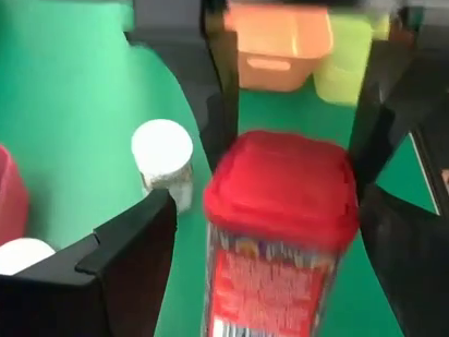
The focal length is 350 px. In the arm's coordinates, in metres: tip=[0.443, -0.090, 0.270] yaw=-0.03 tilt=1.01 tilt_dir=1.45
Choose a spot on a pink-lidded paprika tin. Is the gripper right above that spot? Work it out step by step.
Pink-lidded paprika tin: at (280, 199)
Where the gripper would land: (267, 205)
Gap right in the picture ≈ 0.003 m
Gap up in the picture ≈ 0.000 m
Picture right, in the arm's axes = (cos(yaw), sin(yaw)) = (cos(-0.03), sin(-0.03)) = (1.000, -0.030)
Picture up, in the arm's axes = (-sin(yaw), cos(yaw)) = (0.030, 1.000)
Move = gap right × picture right + gap up × picture up = 0.003 × (1.000, -0.030) + 0.000 × (0.030, 1.000) = (0.003, 0.000) m
Target = tip + move = (0.443, -0.090) + (0.003, 0.000) = (0.446, -0.090) m
Length of the move = √(0.003² + 0.000²) = 0.003 m
Lined up (within 0.02 m)? 0.003 < 0.02, so yes
